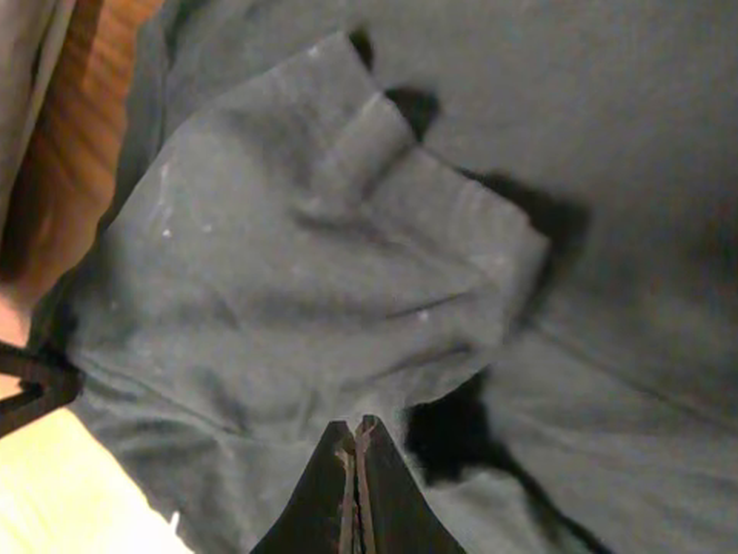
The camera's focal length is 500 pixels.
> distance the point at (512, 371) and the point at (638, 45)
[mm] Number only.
95
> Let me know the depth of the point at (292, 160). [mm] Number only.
167
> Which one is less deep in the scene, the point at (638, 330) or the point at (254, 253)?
point at (638, 330)
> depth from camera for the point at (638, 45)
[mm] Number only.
133
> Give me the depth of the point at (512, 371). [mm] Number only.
149
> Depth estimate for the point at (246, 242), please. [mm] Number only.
180
